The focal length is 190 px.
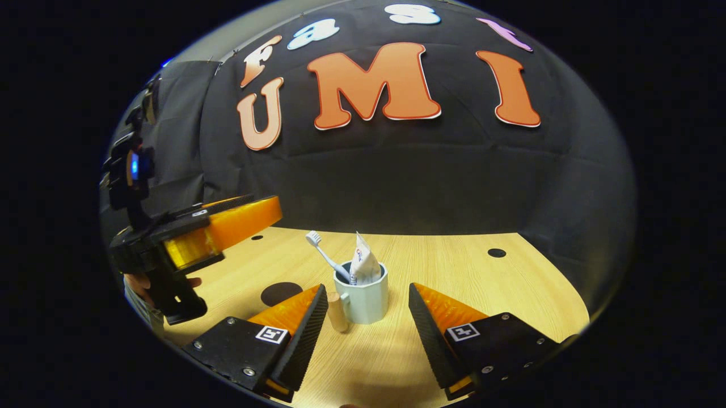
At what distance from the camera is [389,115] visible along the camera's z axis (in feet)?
1.181

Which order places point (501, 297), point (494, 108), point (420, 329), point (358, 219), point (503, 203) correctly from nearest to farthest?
point (420, 329), point (501, 297), point (494, 108), point (503, 203), point (358, 219)

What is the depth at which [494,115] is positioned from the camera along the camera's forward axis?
279mm

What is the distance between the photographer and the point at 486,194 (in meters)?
0.379

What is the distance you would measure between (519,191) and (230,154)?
37.51 inches

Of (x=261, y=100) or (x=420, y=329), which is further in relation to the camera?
(x=261, y=100)

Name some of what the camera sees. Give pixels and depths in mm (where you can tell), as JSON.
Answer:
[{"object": "pale cup", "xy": [367, 302], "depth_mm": 187}, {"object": "white toothbrush", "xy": [323, 254]}, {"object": "wooden desktop", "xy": [454, 266], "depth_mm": 315}, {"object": "black cloth wall", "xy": [397, 181], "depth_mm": 439}, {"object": "dark round coaster", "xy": [281, 293], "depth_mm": 275}, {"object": "crumpled toothpaste tube", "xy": [363, 265], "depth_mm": 175}]

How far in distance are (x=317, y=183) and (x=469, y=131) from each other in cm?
42.9

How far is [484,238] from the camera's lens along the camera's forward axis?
407 millimetres

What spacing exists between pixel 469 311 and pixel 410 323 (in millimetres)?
153

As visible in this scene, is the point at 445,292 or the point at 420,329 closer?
the point at 420,329

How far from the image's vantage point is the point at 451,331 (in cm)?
6.2

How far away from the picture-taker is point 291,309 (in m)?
0.097

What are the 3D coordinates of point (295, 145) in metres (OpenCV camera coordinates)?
(-0.198, -0.207, 0.466)

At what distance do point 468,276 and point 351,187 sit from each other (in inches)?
14.57

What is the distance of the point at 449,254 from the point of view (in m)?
0.366

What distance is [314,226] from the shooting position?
593 millimetres

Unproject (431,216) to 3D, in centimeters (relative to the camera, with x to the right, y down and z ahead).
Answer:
(17.8, 2.2, 45.6)
